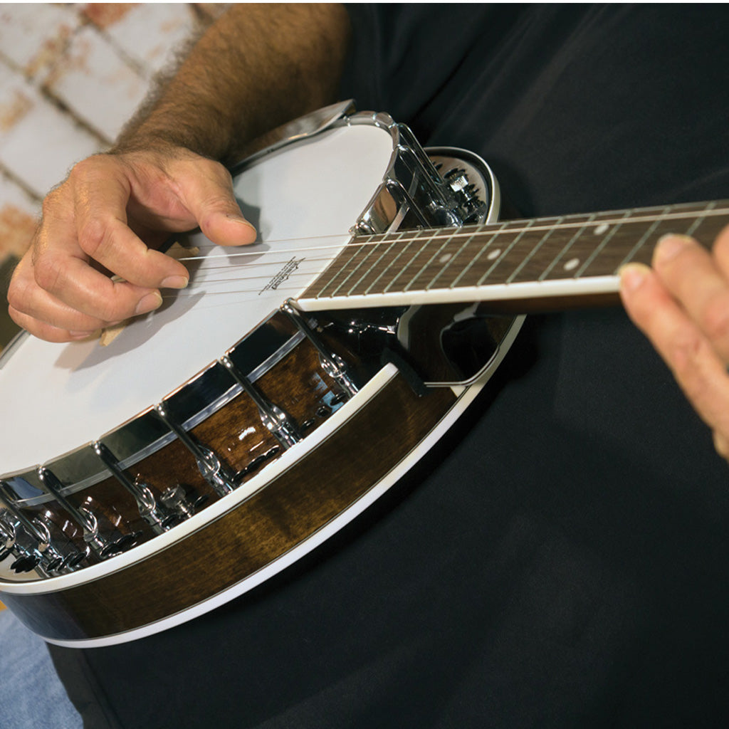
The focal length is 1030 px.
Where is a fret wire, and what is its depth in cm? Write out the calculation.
Location: (464, 246)
Edge pixels: (425, 287), (505, 221)
Span in pixels = sqrt((505 - 425)^2 + (287 - 221)^2) = 104 px
Physical span ≈ 4.8 cm
Distance = focal length * physical span / span in pixels = 1030 * 4.8 / 104 = 47.5 cm
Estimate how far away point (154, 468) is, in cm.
52.8
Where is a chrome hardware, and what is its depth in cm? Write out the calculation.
Location: (324, 354)
Edge pixels: (285, 302), (355, 394)
Span in pixels = sqrt((355 - 285)^2 + (394 - 302)^2) = 116 px
Physical span ≈ 5.8 cm
Distance = focal length * physical span / span in pixels = 1030 * 5.8 / 116 = 51.5 cm
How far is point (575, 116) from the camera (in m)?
0.678
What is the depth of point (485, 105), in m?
0.742
